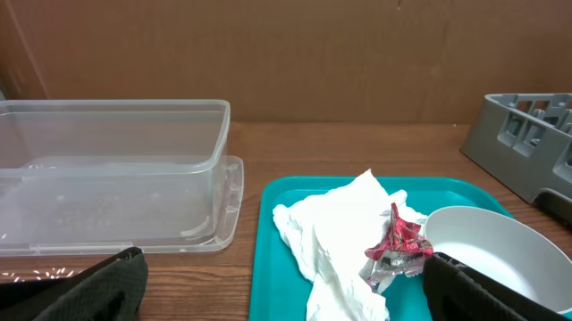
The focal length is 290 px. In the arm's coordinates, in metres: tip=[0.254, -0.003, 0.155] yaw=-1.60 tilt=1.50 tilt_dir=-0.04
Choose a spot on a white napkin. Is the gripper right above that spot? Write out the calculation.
White napkin: at (332, 226)
Where the gripper would land: below the picture
Gap right in the picture ≈ 0.056 m
Gap up in the picture ≈ 0.171 m
Picture right, in the arm's axes = (cos(yaw), sin(yaw)) = (cos(-1.60), sin(-1.60)) = (-0.029, -1.000)
Picture up, in the arm's axes = (-sin(yaw), cos(yaw)) = (1.000, -0.029)
Move = gap right × picture right + gap up × picture up = 0.056 × (-0.029, -1.000) + 0.171 × (1.000, -0.029) = (0.169, -0.061) m
Goal = tip + move = (0.254, -0.003) + (0.169, -0.061) = (0.423, -0.064) m
Length of the move = √(0.169² + (-0.061)²) = 0.180 m
Lined up (within 0.02 m)? 0.180 ≥ 0.02, so no
